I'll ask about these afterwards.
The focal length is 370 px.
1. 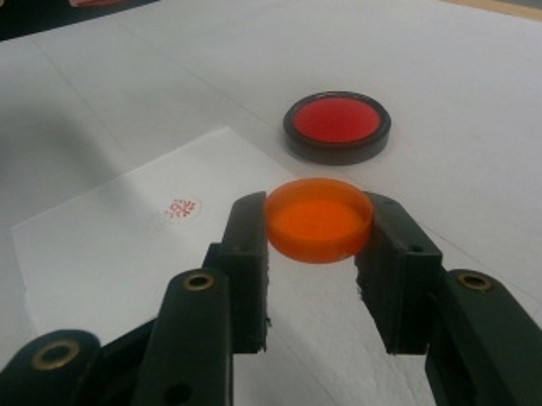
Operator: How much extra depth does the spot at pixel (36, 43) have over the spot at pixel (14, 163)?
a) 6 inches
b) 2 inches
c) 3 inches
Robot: a
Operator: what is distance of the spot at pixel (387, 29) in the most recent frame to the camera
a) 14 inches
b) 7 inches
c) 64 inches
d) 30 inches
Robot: a
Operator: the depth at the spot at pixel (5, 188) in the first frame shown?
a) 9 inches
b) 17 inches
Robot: a
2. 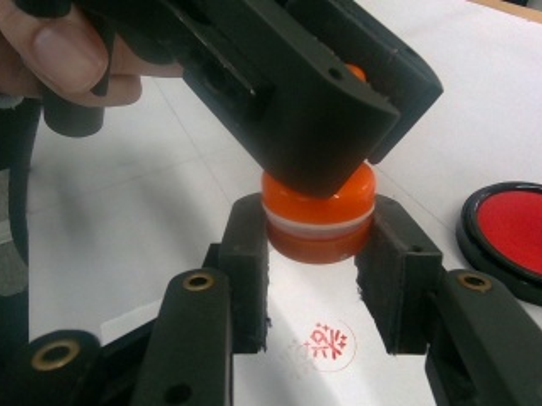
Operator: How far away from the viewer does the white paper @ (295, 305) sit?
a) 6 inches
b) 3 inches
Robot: a
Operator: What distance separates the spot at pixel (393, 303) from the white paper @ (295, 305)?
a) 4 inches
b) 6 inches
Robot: a
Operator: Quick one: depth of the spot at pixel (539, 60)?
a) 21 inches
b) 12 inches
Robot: b
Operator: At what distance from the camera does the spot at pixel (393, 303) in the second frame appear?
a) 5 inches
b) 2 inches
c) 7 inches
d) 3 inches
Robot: d
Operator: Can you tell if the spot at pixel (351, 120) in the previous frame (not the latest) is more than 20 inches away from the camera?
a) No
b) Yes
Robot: a
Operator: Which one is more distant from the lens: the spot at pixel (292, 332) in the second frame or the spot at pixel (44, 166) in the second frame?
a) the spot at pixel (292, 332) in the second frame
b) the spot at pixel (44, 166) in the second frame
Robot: b
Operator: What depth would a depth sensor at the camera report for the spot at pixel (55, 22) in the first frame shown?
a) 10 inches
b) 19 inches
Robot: b
